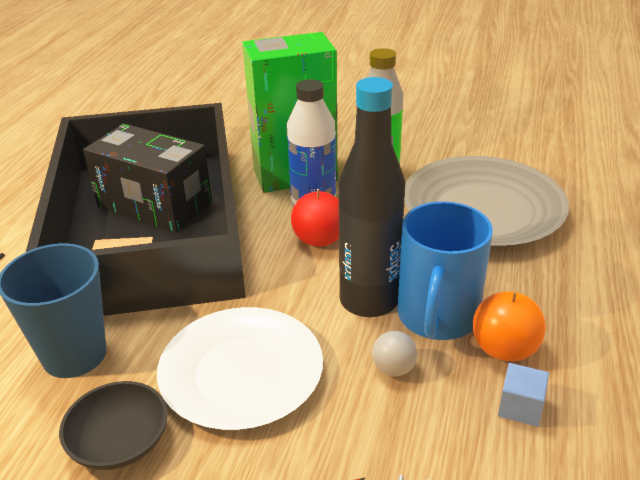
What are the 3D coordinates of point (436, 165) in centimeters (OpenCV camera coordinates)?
(14.5, -9.3, 89.1)

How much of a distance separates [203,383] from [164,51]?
79.7 centimetres

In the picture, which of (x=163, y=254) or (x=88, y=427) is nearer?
(x=88, y=427)

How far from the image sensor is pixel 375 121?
0.591 meters

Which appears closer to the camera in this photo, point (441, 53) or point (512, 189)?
point (512, 189)

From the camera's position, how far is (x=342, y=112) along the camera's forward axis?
1.056 metres

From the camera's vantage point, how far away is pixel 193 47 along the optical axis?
4.174 feet

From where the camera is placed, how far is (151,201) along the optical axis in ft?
2.646

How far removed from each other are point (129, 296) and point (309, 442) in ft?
0.789

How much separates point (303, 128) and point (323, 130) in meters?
0.022

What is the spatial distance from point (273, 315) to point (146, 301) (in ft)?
0.426

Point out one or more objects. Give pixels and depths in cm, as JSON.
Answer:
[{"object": "cup", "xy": [61, 321], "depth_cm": 59.5}]

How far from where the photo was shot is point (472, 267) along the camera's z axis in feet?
2.057

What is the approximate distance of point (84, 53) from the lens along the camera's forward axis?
126.1 centimetres

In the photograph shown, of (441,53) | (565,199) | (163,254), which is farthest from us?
(441,53)

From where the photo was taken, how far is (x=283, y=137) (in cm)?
84.6

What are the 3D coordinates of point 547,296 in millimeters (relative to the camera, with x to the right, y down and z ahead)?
(229, 57, 720)

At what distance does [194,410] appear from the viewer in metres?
0.596
